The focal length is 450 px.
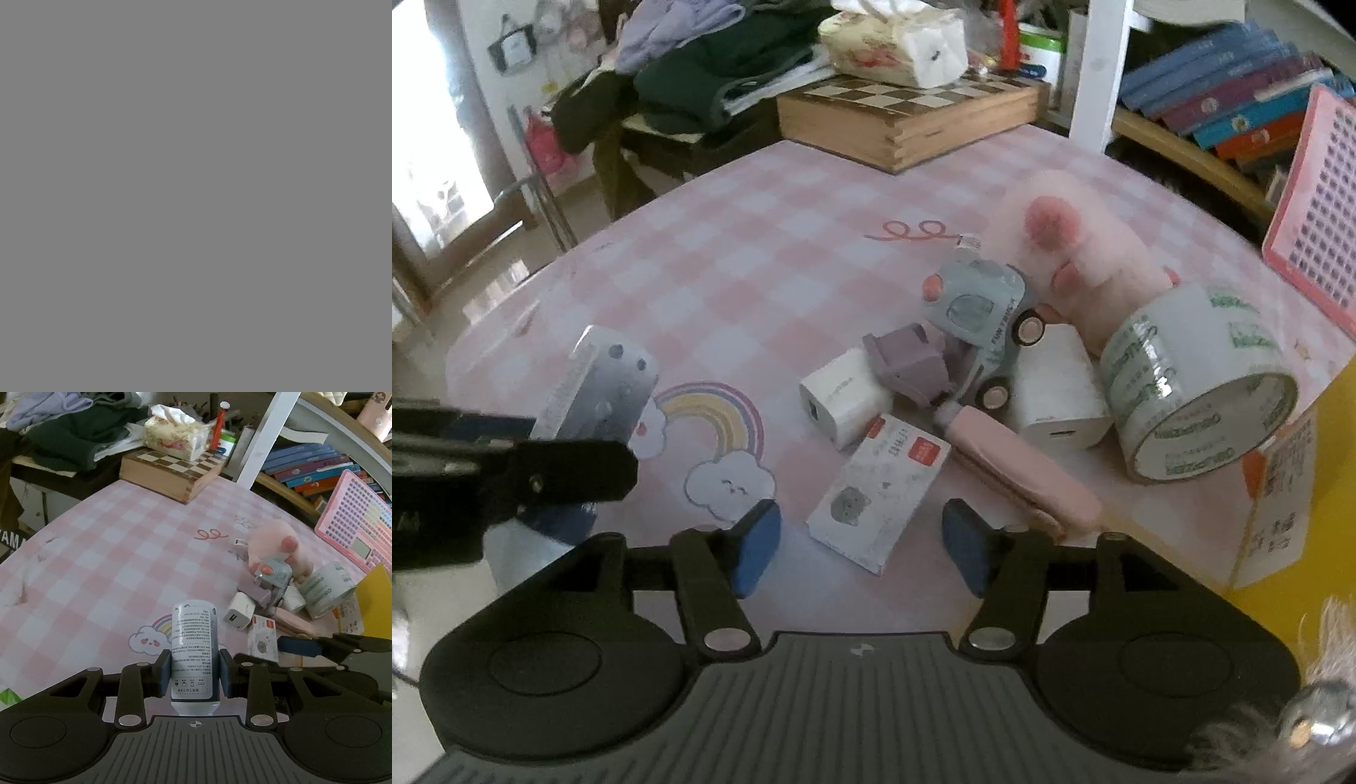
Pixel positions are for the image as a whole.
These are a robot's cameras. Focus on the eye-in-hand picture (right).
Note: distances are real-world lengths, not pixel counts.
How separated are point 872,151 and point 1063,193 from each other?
0.675ft

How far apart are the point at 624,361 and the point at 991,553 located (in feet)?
0.397

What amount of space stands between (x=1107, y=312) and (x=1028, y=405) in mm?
62

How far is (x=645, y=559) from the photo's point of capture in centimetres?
8.0

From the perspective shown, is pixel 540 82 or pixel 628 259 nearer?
pixel 628 259

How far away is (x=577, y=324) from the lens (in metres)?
0.240

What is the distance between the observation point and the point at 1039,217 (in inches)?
6.58

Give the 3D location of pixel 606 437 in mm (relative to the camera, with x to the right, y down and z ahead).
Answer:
(-81, 11, 127)

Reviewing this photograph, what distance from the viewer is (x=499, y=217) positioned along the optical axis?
170.0cm

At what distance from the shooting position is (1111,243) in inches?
6.46

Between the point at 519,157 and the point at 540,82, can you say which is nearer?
the point at 540,82

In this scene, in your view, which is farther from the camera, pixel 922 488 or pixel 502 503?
pixel 922 488

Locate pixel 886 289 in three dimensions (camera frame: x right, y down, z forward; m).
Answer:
(0.015, -0.061, 0.243)

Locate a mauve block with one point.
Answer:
(914, 366)

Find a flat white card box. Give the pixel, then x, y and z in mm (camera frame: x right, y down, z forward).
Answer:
(878, 488), at (7, 31, 162)

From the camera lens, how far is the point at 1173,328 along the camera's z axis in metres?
0.130

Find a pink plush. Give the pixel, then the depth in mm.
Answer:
[1086,259], 166 mm

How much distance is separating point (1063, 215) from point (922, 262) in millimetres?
106

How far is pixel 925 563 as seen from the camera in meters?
0.157

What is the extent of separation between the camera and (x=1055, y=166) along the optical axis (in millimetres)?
345

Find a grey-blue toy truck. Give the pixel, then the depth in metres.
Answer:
(980, 327), 0.158 metres

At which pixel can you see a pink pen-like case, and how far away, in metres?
(1019, 468), 0.157 metres

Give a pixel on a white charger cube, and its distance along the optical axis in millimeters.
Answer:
(833, 402), 171 millimeters
